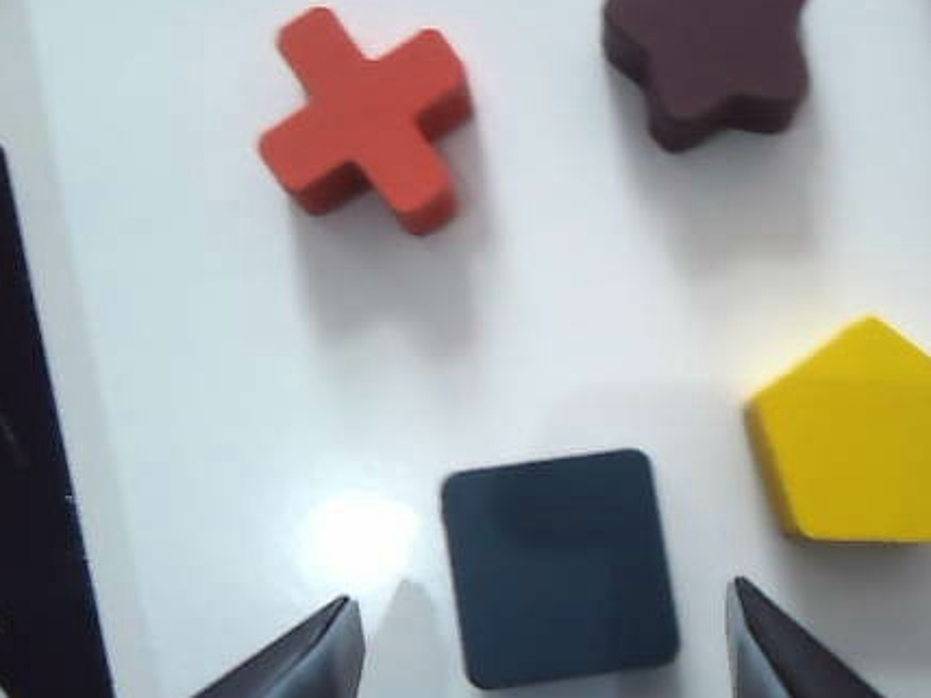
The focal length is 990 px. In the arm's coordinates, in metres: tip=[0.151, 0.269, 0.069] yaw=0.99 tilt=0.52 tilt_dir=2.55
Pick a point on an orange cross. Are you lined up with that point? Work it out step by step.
Orange cross: at (368, 116)
Going straight down, the gripper lands at: (540, 611)
Offset right in the picture ≈ -0.031 m
Offset up in the picture ≈ 0.072 m
Picture right, in the arm's axes = (cos(yaw), sin(yaw)) = (cos(0.99), sin(0.99)) = (0.549, 0.836)
Picture up, in the arm's axes = (-sin(yaw), cos(yaw)) = (-0.836, 0.549)
Move = offset right · picture right + offset up · picture up = -0.031 · (0.549, 0.836) + 0.072 · (-0.836, 0.549) = (-0.077, 0.014) m
Goal = tip + move = (0.151, 0.269) + (-0.077, 0.014) = (0.074, 0.283) m
Distance to move = √((-0.077)² + 0.014²) = 0.078 m
Lined up (within 0.02 m)? 0.078 ≥ 0.02, so no
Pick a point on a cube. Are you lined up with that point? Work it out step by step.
Cube: at (560, 566)
Going straight down, the gripper lands at: (540, 611)
Offset right in the picture ≈ 0.002 m
Offset up in the picture ≈ 0.006 m
Picture right, in the arm's axes = (cos(yaw), sin(yaw)) = (cos(0.99), sin(0.99)) = (0.549, 0.836)
Picture up, in the arm's axes = (-sin(yaw), cos(yaw)) = (-0.836, 0.549)
Move = offset right · picture right + offset up · picture up = 0.002 · (0.549, 0.836) + 0.006 · (-0.836, 0.549) = (-0.004, 0.005) m
Goal = tip + move = (0.151, 0.269) + (-0.004, 0.005) = (0.147, 0.274) m
Distance to move = √((-0.004)² + 0.005²) = 0.006 m
Lined up (within 0.02 m)? 0.006 < 0.02, so yes
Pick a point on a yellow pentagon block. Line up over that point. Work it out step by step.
Yellow pentagon block: at (864, 433)
Going straight down, the gripper lands at: (540, 611)
Offset right in the picture ≈ 0.046 m
Offset up in the picture ≈ 0.030 m
Picture right, in the arm's axes = (cos(yaw), sin(yaw)) = (cos(0.99), sin(0.99)) = (0.549, 0.836)
Picture up, in the arm's axes = (-sin(yaw), cos(yaw)) = (-0.836, 0.549)
Move = offset right · picture right + offset up · picture up = 0.046 · (0.549, 0.836) + 0.030 · (-0.836, 0.549) = (0.000, 0.055) m
Goal = tip + move = (0.151, 0.269) + (0.000, 0.055) = (0.151, 0.324) m
Distance to move = √(0.000² + 0.055²) = 0.055 m
Lined up already (within 0.02 m)? 0.055 ≥ 0.02, so no
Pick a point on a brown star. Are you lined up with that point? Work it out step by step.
Brown star: at (712, 33)
Going straight down, the gripper lands at: (540, 611)
Offset right in the picture ≈ 0.019 m
Offset up in the picture ≈ 0.089 m
Picture right, in the arm's axes = (cos(yaw), sin(yaw)) = (cos(0.99), sin(0.99)) = (0.549, 0.836)
Picture up, in the arm's axes = (-sin(yaw), cos(yaw)) = (-0.836, 0.549)
Move = offset right · picture right + offset up · picture up = 0.019 · (0.549, 0.836) + 0.089 · (-0.836, 0.549) = (-0.064, 0.065) m
Goal = tip + move = (0.151, 0.269) + (-0.064, 0.065) = (0.087, 0.334) m
Distance to move = √((-0.064)² + 0.065²) = 0.091 m
Lined up (within 0.02 m)? 0.091 ≥ 0.02, so no
